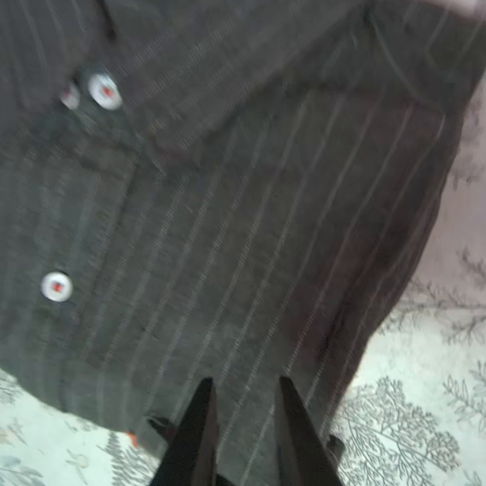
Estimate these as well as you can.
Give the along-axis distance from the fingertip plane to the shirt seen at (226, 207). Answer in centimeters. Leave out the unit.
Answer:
5.5
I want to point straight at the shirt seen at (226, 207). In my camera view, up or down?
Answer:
up
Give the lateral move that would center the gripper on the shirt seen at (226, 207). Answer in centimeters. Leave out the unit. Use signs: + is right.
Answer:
-0.6
